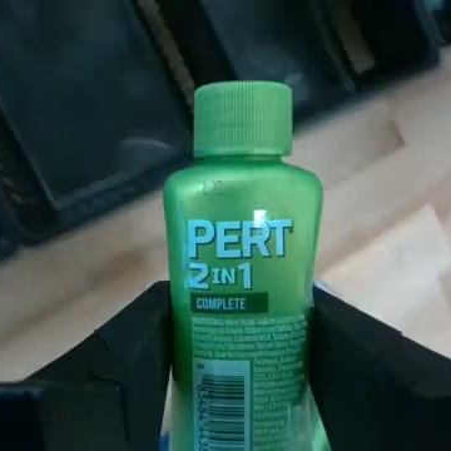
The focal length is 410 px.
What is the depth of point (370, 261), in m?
0.264
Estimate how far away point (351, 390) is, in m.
0.075
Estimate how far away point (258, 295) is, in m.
0.087
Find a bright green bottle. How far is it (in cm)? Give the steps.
Pixel: (242, 201)
Endpoints: (169, 266), (312, 266)
Size in the image = 312 - 169 = 143 px
True size ≈ 3.2 cm
Depth = focal length · true size / size in the image = 410 · 3.2 / 143 = 9.2 cm
